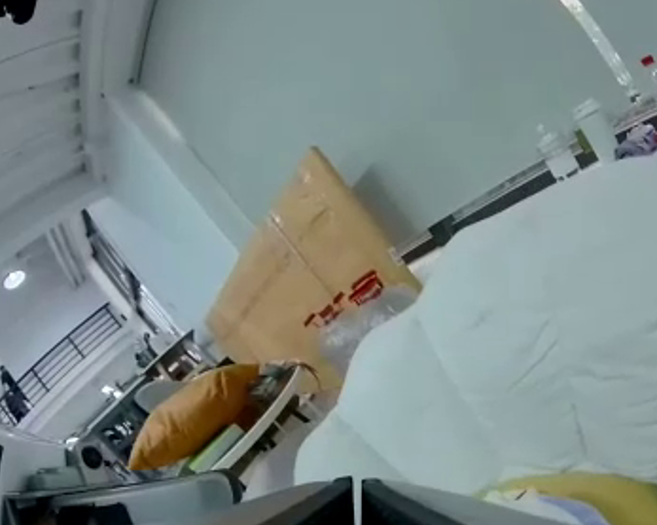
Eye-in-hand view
Q: Give me the difference in range between the point at (x=182, y=289) and the point at (x=173, y=247), the first being farther. Answer in cm. Number only.
A: 36.6
Q: Depth of the point at (x=589, y=289) from the viewer? Answer in cm. Number only.
A: 25.6
Q: What depth would a depth sensor at the camera report for the point at (x=283, y=438)? Answer in cm. Number only.
A: 75.7
Q: Am I right that the point at (x=175, y=434) is closer to the camera than the point at (x=267, y=514), or not?
A: No
Q: Along the viewing direction, how far away is the point at (x=146, y=442)? Answer in cm. Number only.
A: 62.3
Q: The point at (x=589, y=289) is how far from the point at (x=267, y=514)? Answer in cm. Number only.
A: 38.0
